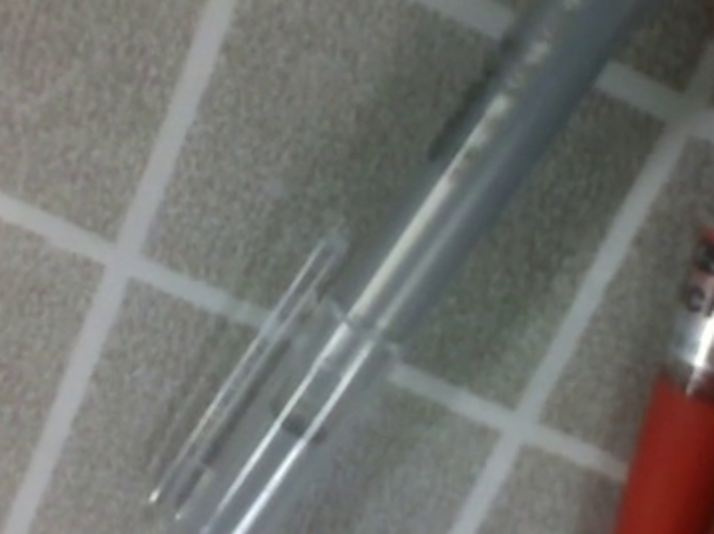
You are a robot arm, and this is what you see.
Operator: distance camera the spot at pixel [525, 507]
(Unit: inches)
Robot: 5.9
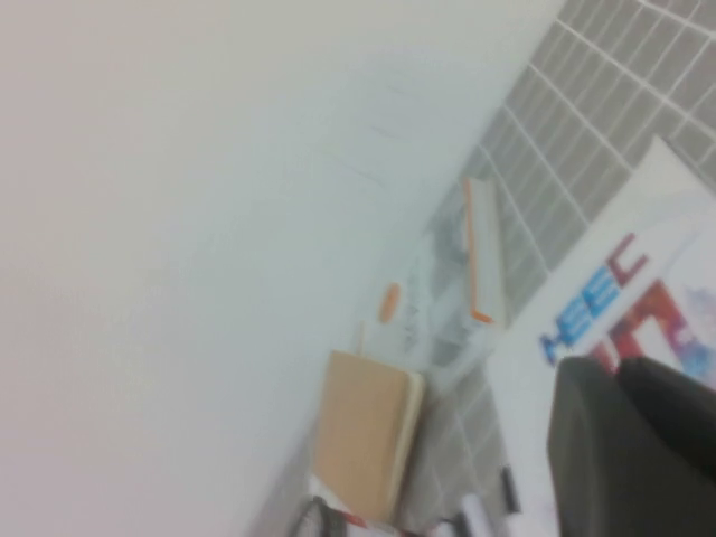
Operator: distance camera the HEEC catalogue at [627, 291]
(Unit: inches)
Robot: 15.8
